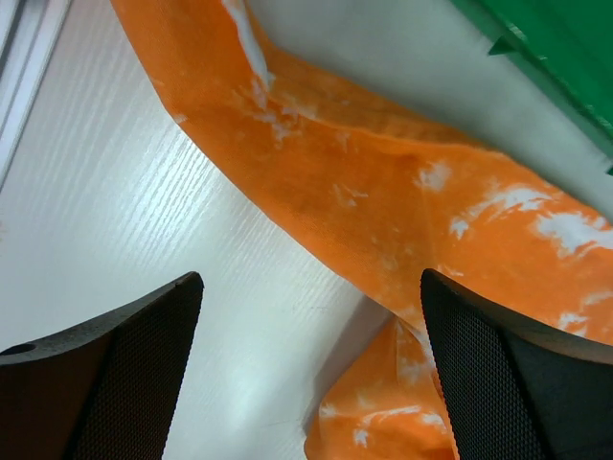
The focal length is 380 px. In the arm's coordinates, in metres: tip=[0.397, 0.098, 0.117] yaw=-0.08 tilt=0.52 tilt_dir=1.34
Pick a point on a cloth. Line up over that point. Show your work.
Cloth: pixel (381, 189)
Where the gripper would land: (297, 213)
Offset right in the picture ≈ 0.055 m
Offset up in the picture ≈ 0.009 m
Picture right, in the arm's axes = (cos(yaw), sin(yaw)) = (cos(-0.08), sin(-0.08)) = (0.997, -0.080)
Picture up, in the arm's axes = (-sin(yaw), cos(yaw)) = (0.080, 0.997)
Move = offset right × picture right + offset up × picture up = 0.055 × (0.997, -0.080) + 0.009 × (0.080, 0.997) = (0.056, 0.005) m
Goal = tip + move = (0.397, 0.098) + (0.056, 0.005) = (0.453, 0.103) m
Distance to move = √(0.056² + 0.005²) = 0.056 m
Lined up to begin with (within 0.02 m)? 0.056 ≥ 0.02, so no
